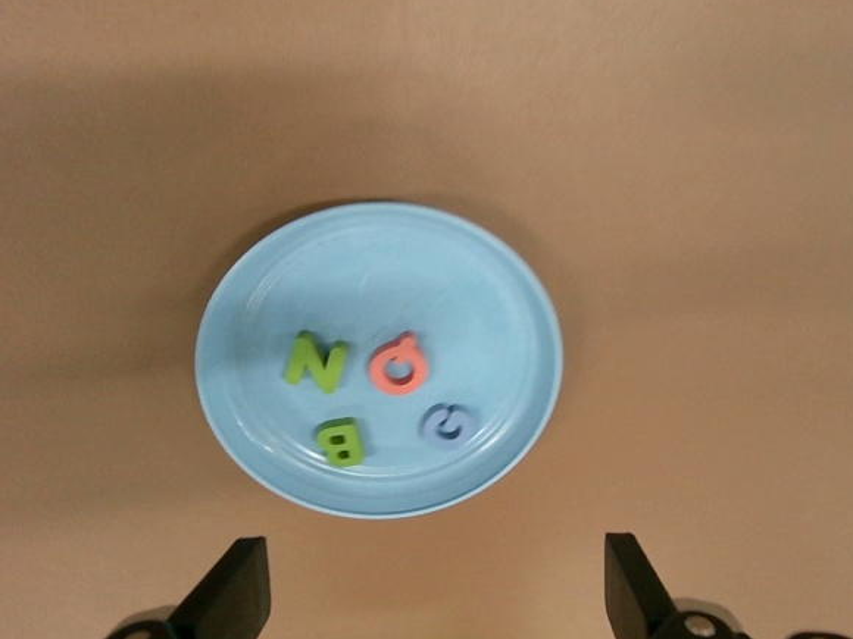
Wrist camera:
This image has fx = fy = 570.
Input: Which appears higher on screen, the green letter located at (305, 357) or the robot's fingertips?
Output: The green letter located at (305, 357) is higher in the 2D image.
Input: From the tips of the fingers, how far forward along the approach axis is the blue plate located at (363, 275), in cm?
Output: That'd be 15.4 cm.
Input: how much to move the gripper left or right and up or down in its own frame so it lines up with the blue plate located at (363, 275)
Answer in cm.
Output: Shift 4.7 cm to the left and 7.6 cm up.
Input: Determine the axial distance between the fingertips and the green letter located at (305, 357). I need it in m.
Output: 0.156 m in the pointing direction.
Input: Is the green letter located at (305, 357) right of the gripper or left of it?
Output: Pretty sure it's left.
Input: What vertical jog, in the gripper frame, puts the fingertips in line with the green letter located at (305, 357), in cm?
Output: You'd move 3.1 cm up.
